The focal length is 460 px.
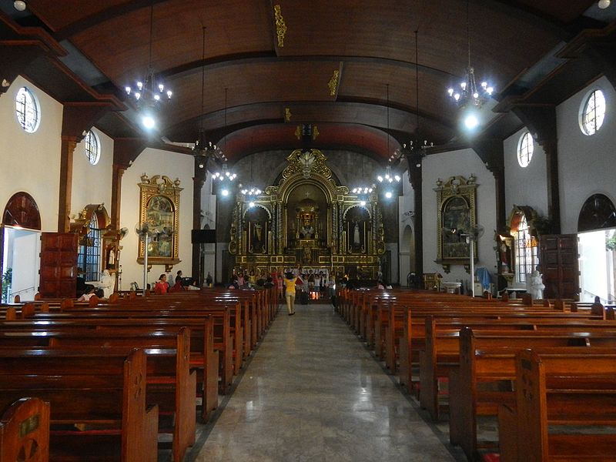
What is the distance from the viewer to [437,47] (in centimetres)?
1198

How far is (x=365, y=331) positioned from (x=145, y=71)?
9184 millimetres

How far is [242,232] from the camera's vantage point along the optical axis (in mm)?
24578

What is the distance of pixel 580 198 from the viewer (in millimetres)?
11523

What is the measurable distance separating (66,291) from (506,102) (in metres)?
12.3

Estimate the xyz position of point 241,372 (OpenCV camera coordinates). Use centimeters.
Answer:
(-91, 194, 636)

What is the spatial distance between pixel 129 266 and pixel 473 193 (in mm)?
13080

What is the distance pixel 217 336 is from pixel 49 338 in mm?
2291

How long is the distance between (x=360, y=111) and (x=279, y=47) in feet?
22.0

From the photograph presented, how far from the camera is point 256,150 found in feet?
83.7

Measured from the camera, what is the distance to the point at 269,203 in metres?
25.0

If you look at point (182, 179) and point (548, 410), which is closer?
point (548, 410)

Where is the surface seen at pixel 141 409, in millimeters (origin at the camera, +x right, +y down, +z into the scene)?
(-918, 982, 2553)

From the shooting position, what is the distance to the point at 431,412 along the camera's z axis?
4.35 m

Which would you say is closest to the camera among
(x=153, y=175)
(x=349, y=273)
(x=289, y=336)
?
(x=289, y=336)

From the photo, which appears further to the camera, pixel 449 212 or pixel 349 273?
pixel 349 273

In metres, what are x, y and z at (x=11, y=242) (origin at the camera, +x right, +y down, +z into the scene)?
(-7.59, 0.29, 11.88)

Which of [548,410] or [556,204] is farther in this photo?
[556,204]

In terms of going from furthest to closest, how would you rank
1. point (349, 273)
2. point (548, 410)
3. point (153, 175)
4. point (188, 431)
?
point (349, 273) → point (153, 175) → point (188, 431) → point (548, 410)

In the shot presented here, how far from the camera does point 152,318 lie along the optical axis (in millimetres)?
5531

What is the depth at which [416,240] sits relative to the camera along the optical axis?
757 inches

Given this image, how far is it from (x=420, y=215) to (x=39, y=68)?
46.7 feet

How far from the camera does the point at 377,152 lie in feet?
81.0
